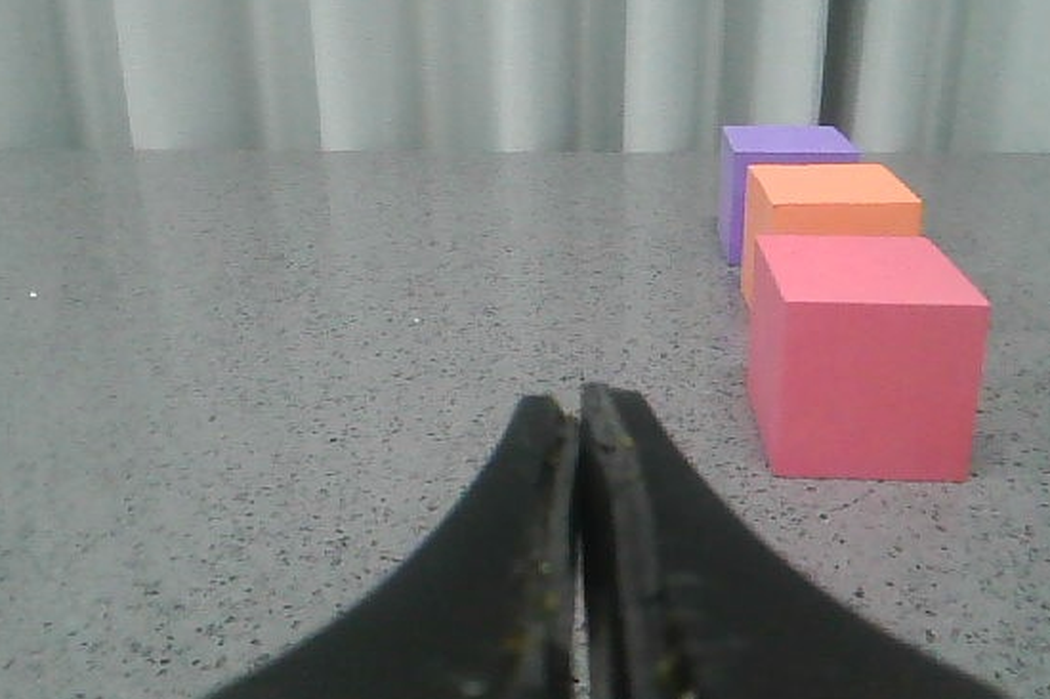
### How much jaw opening does the red-pink cube at (869, 327) require?
My estimate is 7.7 centimeters.

